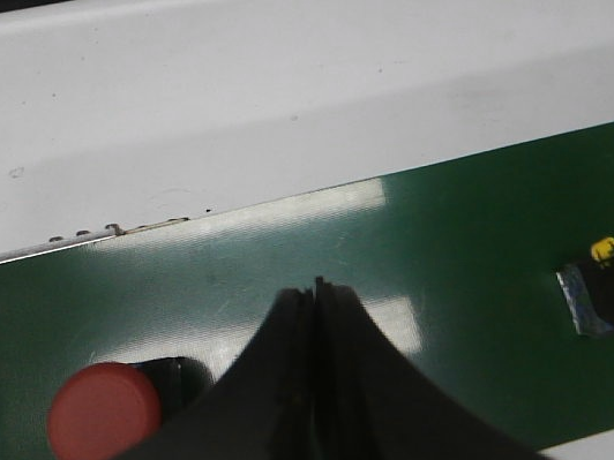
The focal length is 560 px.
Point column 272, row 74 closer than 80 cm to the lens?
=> Yes
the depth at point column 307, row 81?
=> The depth of point column 307, row 81 is 37.5 cm.
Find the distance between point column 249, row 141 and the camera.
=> In this image, the depth of point column 249, row 141 is roughly 36.5 cm.
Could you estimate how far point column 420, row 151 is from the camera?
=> In this image, the depth of point column 420, row 151 is roughly 36.3 cm.
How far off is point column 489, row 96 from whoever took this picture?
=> Looking through the camera, point column 489, row 96 is about 37.2 cm away.
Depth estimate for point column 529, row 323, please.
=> The camera sees point column 529, row 323 at a depth of 27.8 cm.
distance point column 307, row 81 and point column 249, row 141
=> From point column 307, row 81 to point column 249, row 141 it is 5.8 cm.
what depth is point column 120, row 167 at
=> Point column 120, row 167 has a depth from the camera of 35.9 cm.
